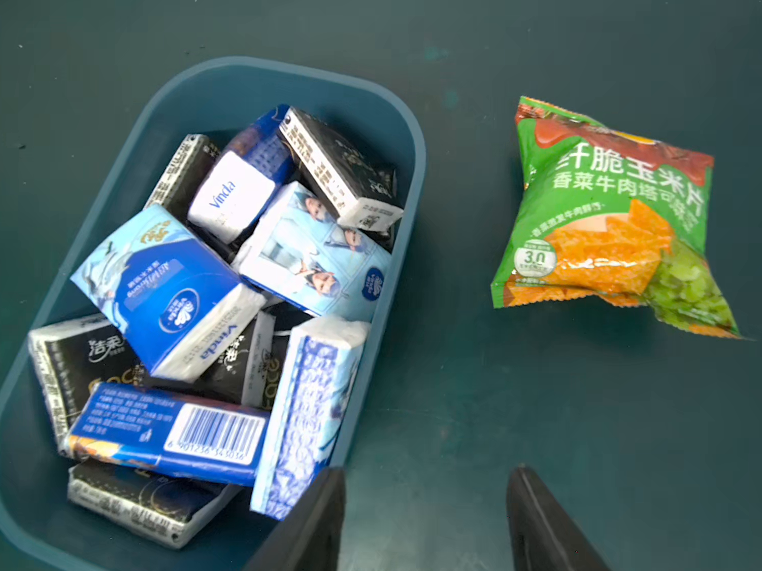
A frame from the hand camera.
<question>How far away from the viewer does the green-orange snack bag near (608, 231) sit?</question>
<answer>0.177m</answer>
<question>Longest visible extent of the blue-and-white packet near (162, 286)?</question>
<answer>0.081m</answer>
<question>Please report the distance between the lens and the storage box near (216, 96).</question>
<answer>0.214m</answer>
